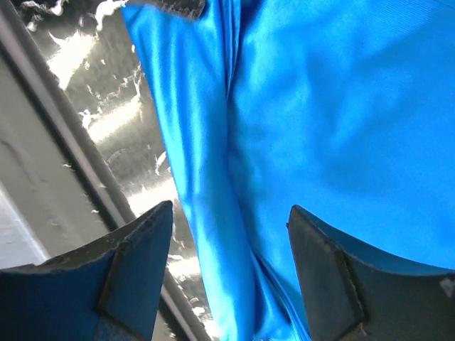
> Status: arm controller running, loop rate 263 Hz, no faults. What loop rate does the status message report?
263 Hz
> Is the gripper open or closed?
The gripper is open, with a clear gap between its two fingers.
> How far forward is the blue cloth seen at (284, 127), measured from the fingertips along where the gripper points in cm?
Approx. 4.5 centimeters.
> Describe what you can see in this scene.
A bright blue piece of fabric with folds along its left side covers much of the view. It lies on a dark, shiny surface with bright reflections, and a straight edge runs along the left. Two black gripper fingers show at the bottom, and part of another dark object is visible at the top.
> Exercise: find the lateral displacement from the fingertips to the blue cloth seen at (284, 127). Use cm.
Just about 3.4 centimeters right.
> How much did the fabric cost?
I can't tell the price of the fabric from a photo.
